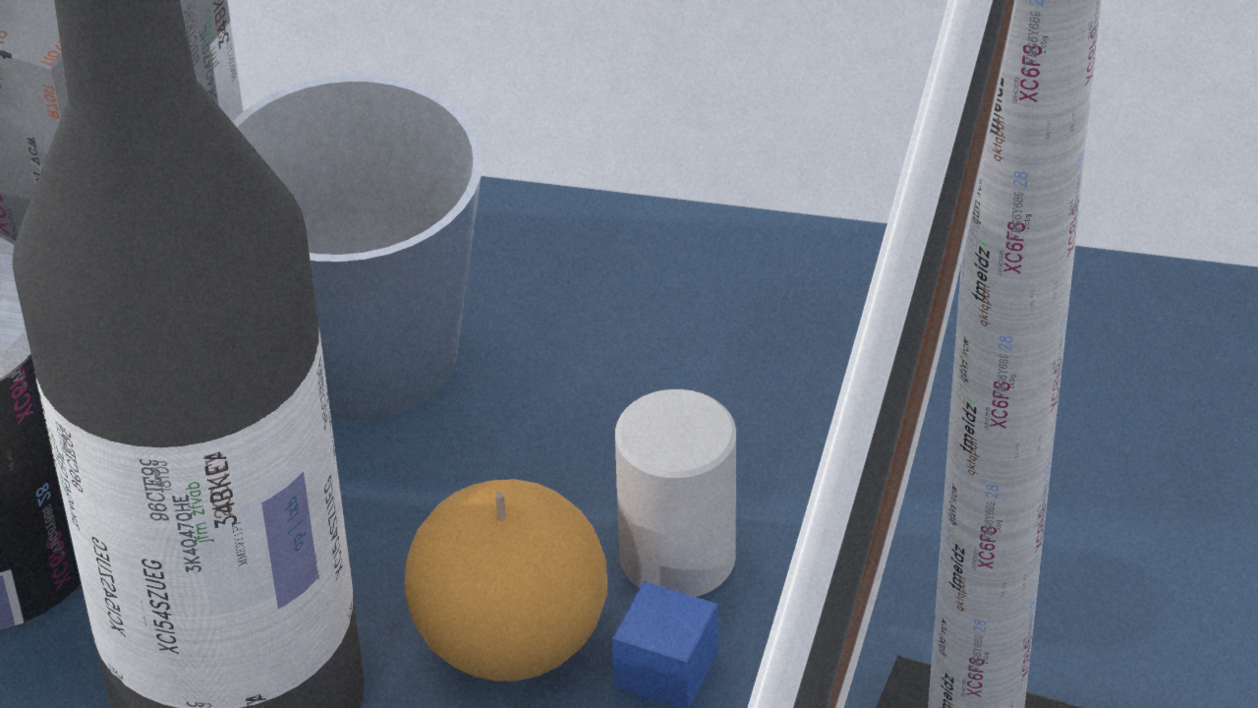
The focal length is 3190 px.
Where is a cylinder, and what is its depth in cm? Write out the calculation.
Position in the image: (676, 491)
Edges: (675, 389), (675, 590)
Size in pixels = 590 - 389 = 201 px
Physical size ≈ 6.3 cm
Depth = focal length · physical size / size in pixels = 3190 · 6.3 / 201 = 100.0 cm
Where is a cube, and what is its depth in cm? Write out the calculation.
Position in the image: (664, 645)
Edges: (648, 696), (681, 593)
Size in pixels = √((681 - 648)² + (696 - 593)²) = 108 px
Physical size ≈ 3.2 cm
Depth = focal length · physical size / size in pixels = 3190 · 3.2 / 108 = 94.5 cm
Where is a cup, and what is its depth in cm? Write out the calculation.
Position in the image: (371, 198)
Edges: (338, 77), (440, 386)
Size in pixels = √((440 - 338)² + (386 - 77)²) = 325 px
Physical size ≈ 10.6 cm
Depth = focal length · physical size / size in pixels = 3190 · 10.6 / 325 = 104.0 cm
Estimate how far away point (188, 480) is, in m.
0.835
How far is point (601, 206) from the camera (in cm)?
110.5
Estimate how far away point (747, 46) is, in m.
2.516
